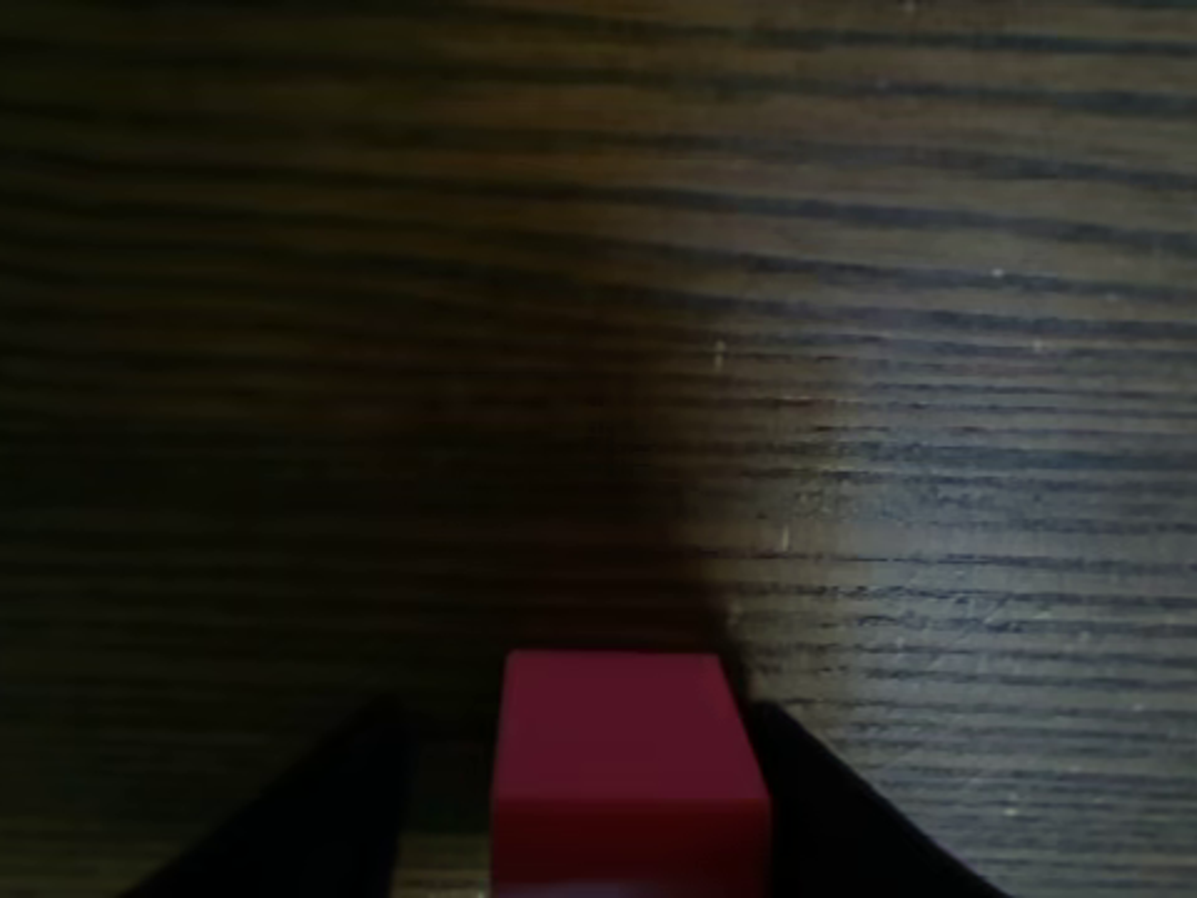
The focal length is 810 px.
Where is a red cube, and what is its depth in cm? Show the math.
Location: (632, 789)
Opposite edges: (495, 774), (759, 774)
Span in the image = 759 - 495 = 264 px
True span ≈ 2.5 cm
Depth = focal length * true span / span in the image = 810 * 2.5 / 264 = 7.7 cm
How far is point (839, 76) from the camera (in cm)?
8.2
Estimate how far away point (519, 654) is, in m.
0.10
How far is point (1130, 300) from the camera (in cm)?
8.7
